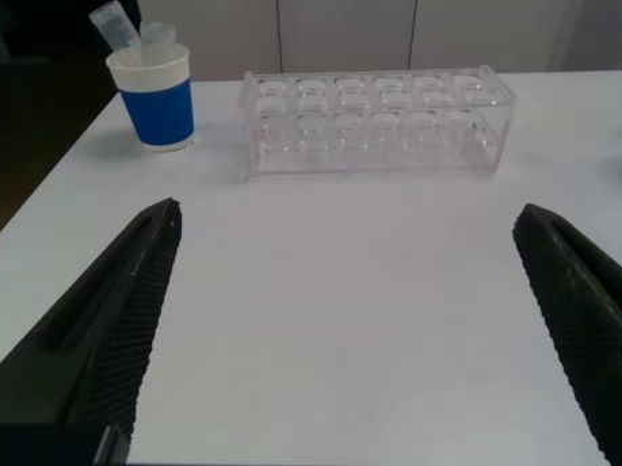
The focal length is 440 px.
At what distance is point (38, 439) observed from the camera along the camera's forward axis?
2.36 inches

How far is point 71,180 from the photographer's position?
0.42 meters

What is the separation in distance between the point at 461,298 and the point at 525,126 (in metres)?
0.28

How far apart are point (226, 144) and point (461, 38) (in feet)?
3.26

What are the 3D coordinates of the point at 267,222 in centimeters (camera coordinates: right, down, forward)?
(-3.6, -0.9, 36.7)

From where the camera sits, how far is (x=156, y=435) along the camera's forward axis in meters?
0.23

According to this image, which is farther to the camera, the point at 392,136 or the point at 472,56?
the point at 472,56

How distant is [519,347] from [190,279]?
22.5cm

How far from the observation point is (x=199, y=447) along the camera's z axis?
0.23 m

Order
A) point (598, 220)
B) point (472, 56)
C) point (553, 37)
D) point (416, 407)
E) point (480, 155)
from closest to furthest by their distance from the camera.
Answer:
point (416, 407), point (598, 220), point (480, 155), point (553, 37), point (472, 56)

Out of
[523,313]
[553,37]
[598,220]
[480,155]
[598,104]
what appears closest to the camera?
[523,313]

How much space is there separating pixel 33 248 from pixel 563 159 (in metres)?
0.49

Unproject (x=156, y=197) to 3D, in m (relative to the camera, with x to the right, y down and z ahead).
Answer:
(-0.141, -0.033, 0.399)

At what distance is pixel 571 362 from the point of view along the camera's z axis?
0.09m

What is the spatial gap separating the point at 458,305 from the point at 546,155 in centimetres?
23.5

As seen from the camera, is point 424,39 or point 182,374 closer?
point 182,374

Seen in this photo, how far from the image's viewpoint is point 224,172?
42.6 cm

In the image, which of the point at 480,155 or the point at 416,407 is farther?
the point at 480,155

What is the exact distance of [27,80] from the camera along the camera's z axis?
2.62m

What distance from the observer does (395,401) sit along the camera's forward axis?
0.24m

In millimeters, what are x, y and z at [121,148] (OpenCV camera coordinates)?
(-204, -91, 469)

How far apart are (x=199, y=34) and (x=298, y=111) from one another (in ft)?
3.03

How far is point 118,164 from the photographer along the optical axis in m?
0.44
